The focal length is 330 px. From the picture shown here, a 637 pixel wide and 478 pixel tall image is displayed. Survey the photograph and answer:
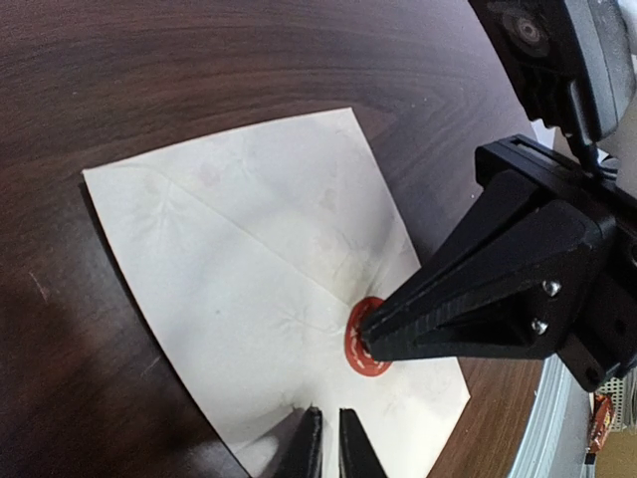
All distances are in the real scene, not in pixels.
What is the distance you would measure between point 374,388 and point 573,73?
0.119 meters

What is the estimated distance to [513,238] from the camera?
91 mm

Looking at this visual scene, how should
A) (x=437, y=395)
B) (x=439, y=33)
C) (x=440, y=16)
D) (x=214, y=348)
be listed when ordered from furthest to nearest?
1. (x=440, y=16)
2. (x=439, y=33)
3. (x=437, y=395)
4. (x=214, y=348)

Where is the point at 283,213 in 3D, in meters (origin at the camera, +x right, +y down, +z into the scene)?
(-0.014, -0.011, 0.104)

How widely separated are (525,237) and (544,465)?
1.104 ft

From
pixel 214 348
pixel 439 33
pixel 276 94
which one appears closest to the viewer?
pixel 214 348

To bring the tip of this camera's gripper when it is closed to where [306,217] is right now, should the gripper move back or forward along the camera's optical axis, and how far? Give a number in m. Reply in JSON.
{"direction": "forward", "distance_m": 0.017}

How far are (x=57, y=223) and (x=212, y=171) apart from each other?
46 millimetres

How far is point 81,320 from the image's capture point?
0.202 feet

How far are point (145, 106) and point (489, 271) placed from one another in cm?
11.1

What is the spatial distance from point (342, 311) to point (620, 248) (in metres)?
0.098

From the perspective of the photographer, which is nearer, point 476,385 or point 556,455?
point 476,385

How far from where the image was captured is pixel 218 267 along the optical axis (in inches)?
3.41

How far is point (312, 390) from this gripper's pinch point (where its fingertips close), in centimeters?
1.2

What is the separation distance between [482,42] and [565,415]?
544 mm

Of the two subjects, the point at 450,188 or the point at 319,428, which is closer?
the point at 319,428

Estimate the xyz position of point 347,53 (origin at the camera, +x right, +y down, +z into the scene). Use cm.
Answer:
(1.1, -10.0, 15.1)

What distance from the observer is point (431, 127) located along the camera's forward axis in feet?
0.631

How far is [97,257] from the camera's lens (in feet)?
0.220

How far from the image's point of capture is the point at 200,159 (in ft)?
0.292

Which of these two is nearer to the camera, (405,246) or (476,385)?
(405,246)

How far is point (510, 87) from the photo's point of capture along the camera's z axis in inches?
17.28

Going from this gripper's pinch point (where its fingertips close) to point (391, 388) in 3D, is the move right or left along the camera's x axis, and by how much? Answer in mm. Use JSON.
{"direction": "right", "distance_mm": 24}

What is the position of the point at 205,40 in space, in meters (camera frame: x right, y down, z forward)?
(-0.043, -0.074, 0.097)

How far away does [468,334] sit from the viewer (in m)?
0.113

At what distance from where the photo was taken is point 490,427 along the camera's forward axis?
0.177 metres

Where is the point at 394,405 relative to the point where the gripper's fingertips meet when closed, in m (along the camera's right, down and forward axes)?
(0.026, 0.009, 0.028)
